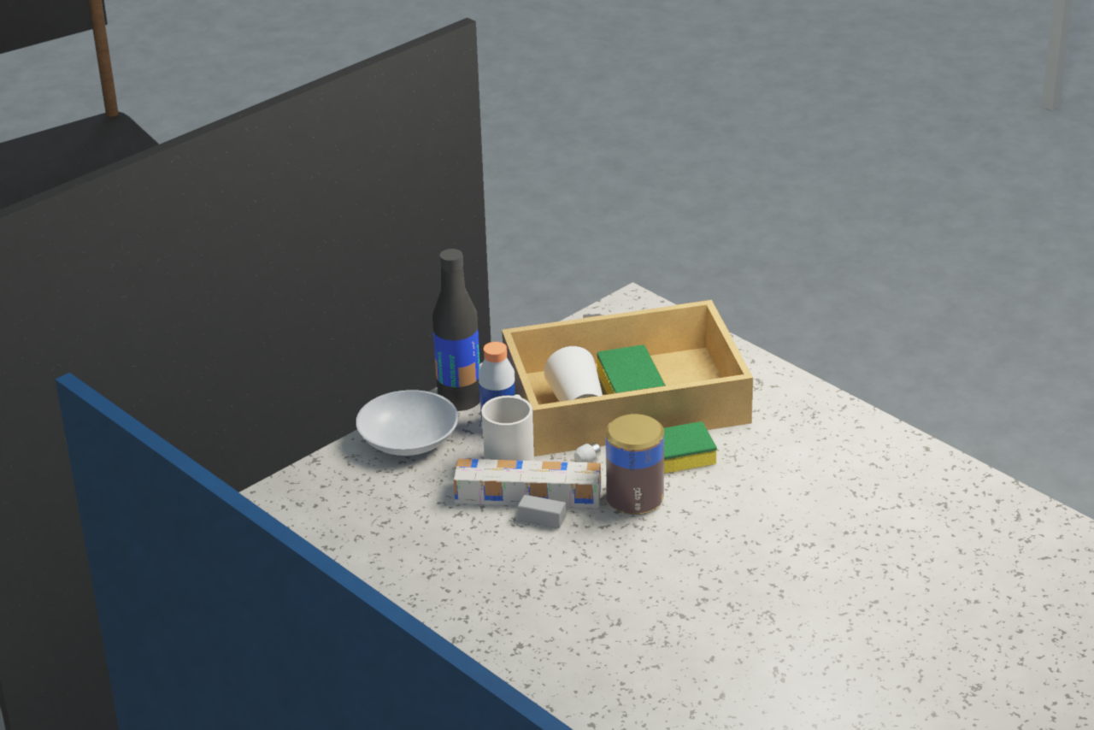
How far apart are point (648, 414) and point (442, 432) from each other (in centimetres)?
27.8

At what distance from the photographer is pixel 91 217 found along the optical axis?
2929mm

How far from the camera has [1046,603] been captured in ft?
8.566

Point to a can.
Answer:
(634, 464)

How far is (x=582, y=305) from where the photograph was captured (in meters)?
4.921

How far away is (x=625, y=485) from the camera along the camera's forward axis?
2749mm

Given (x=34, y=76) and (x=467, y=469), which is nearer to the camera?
(x=467, y=469)

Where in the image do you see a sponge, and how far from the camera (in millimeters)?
(688, 447), 2845 millimeters

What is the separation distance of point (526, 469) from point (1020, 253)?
8.403 ft

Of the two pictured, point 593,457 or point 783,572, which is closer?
point 783,572

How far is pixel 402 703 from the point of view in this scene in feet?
7.348

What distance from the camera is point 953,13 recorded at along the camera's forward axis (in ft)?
20.204

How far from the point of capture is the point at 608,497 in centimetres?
278.3

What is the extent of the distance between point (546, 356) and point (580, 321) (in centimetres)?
7.0

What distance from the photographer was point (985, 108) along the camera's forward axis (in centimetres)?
567.2

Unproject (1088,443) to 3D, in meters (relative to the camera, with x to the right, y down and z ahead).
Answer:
(1.102, 0.159, 4.436)

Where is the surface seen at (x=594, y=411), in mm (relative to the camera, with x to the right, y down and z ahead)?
(62, 61, 2867)

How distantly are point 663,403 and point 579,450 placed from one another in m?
0.132

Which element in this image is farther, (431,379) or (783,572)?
(431,379)
